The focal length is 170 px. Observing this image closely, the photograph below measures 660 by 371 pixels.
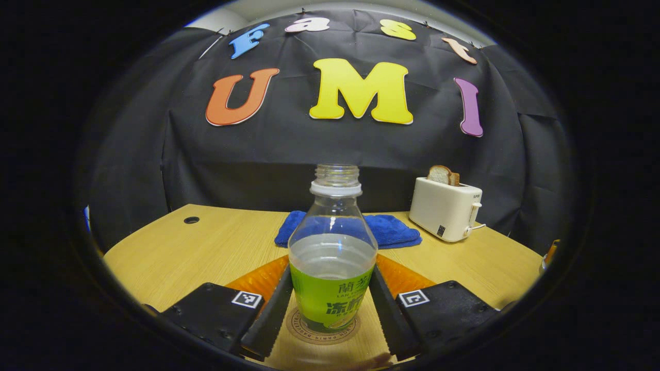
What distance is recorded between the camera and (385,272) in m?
0.103

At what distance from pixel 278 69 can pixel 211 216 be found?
0.574 metres

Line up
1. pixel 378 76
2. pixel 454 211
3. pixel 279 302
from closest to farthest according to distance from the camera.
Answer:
pixel 279 302, pixel 454 211, pixel 378 76

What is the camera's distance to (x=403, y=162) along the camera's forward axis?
0.449 meters

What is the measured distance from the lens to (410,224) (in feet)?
1.365

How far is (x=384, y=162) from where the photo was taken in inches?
17.54

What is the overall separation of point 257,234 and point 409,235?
332 millimetres

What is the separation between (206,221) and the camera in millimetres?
354

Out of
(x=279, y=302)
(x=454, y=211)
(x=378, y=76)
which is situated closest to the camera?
(x=279, y=302)

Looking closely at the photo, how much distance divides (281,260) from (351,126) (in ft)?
1.359

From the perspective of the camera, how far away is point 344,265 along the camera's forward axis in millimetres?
88

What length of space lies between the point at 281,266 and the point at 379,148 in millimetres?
420

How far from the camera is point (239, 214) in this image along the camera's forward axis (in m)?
0.438

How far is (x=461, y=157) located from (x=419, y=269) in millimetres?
507

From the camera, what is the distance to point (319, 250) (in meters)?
0.091

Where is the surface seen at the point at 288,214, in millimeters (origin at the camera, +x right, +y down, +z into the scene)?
(-121, 84, 465)

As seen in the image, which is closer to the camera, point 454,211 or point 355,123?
point 454,211

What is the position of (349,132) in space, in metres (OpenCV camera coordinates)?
(0.055, -0.177, 0.427)

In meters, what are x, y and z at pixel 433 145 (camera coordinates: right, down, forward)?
(0.336, -0.164, 0.443)

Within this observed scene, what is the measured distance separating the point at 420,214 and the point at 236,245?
45.0 centimetres

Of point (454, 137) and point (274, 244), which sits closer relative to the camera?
point (274, 244)

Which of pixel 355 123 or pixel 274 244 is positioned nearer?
pixel 274 244

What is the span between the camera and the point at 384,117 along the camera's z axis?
42.0cm
